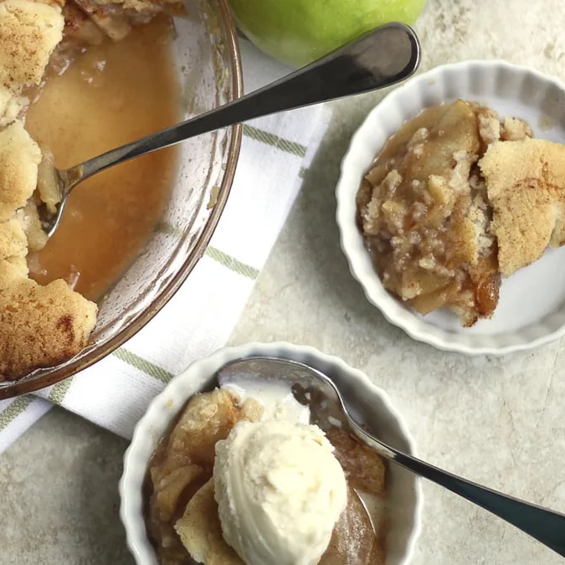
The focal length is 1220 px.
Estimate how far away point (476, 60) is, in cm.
53.3
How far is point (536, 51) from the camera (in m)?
0.553
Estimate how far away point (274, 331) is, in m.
0.540
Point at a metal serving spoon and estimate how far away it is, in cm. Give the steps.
Location: (273, 99)
Opposite edges: (41, 204), (418, 41)
Apparent span = √((418 - 41)² + (204 - 41)²) = 411 px
Physical span ≈ 15.5 cm
Depth = focal length · physical span / apparent span = 1220 · 15.5 / 411 = 46.0 cm
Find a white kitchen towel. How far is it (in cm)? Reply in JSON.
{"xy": [120, 378], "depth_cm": 52.3}
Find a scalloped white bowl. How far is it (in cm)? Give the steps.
Location: (203, 382)
Opposite edges: (134, 434), (411, 451)
Apparent span = √((411 - 134)² + (451 - 434)²) = 278 px
Physical span ≈ 11.7 cm
Depth = focal length · physical span / apparent span = 1220 · 11.7 / 278 = 51.3 cm
